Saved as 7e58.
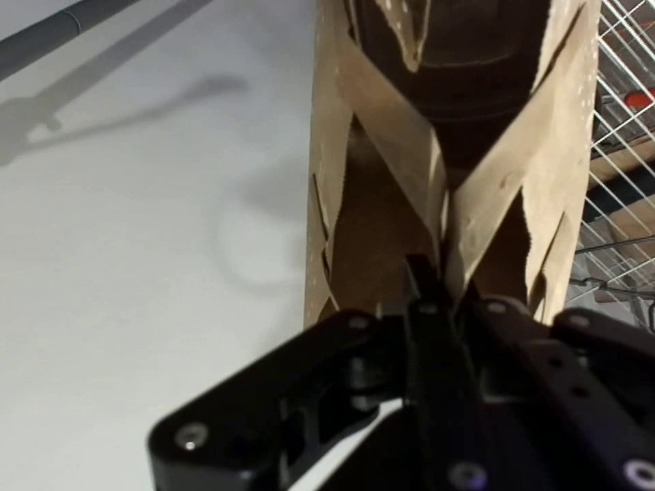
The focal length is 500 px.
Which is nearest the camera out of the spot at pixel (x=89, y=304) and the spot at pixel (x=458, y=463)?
The spot at pixel (x=458, y=463)
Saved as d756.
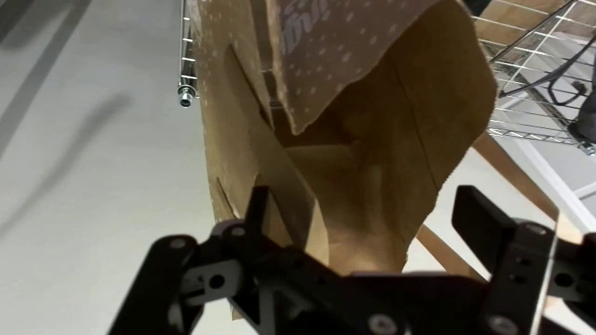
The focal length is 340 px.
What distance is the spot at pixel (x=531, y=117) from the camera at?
Around 85.6cm
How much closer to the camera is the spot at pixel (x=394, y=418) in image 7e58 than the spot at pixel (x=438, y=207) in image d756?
60.4cm
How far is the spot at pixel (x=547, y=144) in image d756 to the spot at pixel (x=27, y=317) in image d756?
Around 110.6cm
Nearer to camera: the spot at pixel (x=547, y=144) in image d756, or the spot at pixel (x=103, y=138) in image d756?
The spot at pixel (x=103, y=138) in image d756
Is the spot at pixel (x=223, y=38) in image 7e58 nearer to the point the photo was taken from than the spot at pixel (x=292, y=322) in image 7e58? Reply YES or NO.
NO
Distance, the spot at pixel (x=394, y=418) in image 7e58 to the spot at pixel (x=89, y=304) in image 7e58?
Around 53.3cm
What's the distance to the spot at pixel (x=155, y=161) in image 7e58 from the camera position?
Around 71.8cm
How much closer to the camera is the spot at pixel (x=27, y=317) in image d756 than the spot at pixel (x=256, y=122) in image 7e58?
49.5cm
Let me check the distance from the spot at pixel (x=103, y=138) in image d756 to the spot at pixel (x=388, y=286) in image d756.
Around 65.6cm
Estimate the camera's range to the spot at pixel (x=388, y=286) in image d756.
Around 9.2cm
